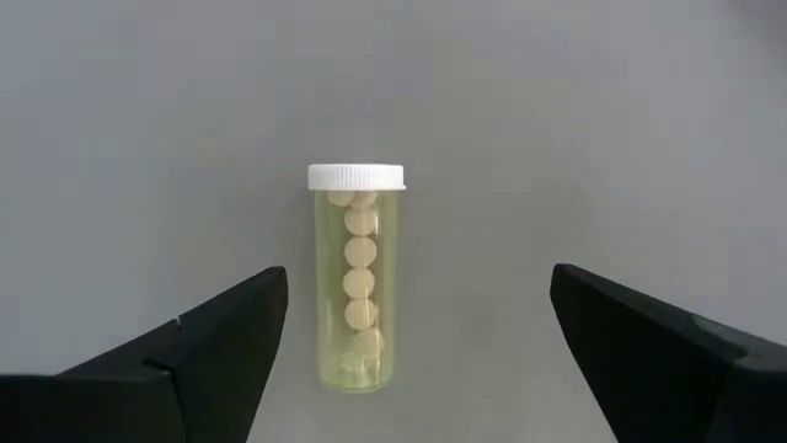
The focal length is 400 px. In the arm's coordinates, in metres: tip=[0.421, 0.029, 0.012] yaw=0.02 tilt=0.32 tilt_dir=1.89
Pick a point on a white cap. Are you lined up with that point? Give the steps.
White cap: at (332, 177)
Going straight down, the gripper lands at: (429, 275)
Error right in the image: about -0.025 m
Error up in the image: about 0.030 m
Image right, in the arm's axes = (cos(yaw), sin(yaw)) = (cos(0.02), sin(0.02)) = (1.000, 0.020)
Image up, in the arm's axes = (-sin(yaw), cos(yaw)) = (-0.020, 1.000)
Move = error right * image right + error up * image up = -0.025 * (1.000, 0.020) + 0.030 * (-0.020, 1.000) = (-0.026, 0.029) m
Goal = tip + move = (0.421, 0.029) + (-0.026, 0.029) = (0.395, 0.058) m
Distance to move = sqrt((-0.026)^2 + 0.029^2) = 0.039 m
Lined up (within 0.02 m)? 0.039 >= 0.02, so no
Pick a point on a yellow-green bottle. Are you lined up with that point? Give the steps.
Yellow-green bottle: at (348, 336)
Going straight down, the gripper lands at: (429, 275)
Error right in the image: about -0.025 m
Error up in the image: about -0.019 m
Image right, in the arm's axes = (cos(yaw), sin(yaw)) = (cos(0.02), sin(0.02)) = (1.000, 0.020)
Image up, in the arm's axes = (-sin(yaw), cos(yaw)) = (-0.020, 1.000)
Move = error right * image right + error up * image up = -0.025 * (1.000, 0.020) + (-0.019) * (-0.020, 1.000) = (-0.025, -0.019) m
Goal = tip + move = (0.421, 0.029) + (-0.025, -0.019) = (0.396, 0.010) m
Distance to move = sqrt((-0.025)^2 + (-0.019)^2) = 0.031 m
Lined up (within 0.02 m)? 0.031 >= 0.02, so no
